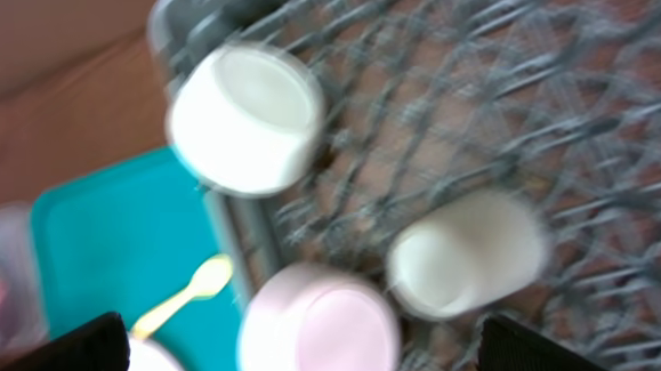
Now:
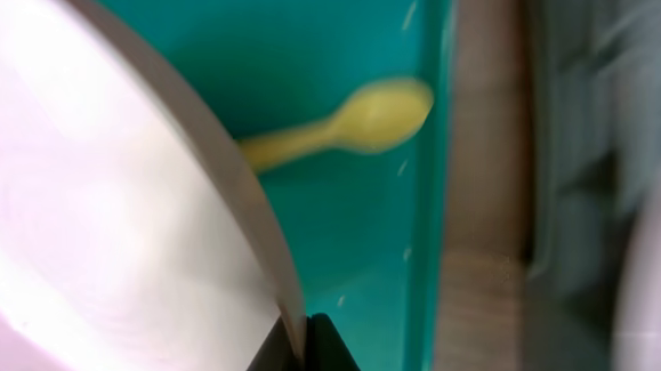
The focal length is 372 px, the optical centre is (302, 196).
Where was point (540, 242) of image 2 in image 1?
hidden
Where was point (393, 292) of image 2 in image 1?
out of view
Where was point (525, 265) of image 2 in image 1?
hidden
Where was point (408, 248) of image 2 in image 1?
hidden
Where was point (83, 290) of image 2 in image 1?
out of view
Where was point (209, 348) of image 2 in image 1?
out of view
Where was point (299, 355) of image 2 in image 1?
on the gripper
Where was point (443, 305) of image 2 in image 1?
out of view
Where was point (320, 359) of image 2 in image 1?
on the gripper
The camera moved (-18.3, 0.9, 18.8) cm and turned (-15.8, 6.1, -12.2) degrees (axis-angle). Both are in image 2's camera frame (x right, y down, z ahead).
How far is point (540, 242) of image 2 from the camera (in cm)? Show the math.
Match in image 1: hidden, so can't triangulate
Depth ≈ 20.2 cm
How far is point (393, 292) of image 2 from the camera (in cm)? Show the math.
Match in image 1: out of view, so can't triangulate
Depth ≈ 23.0 cm
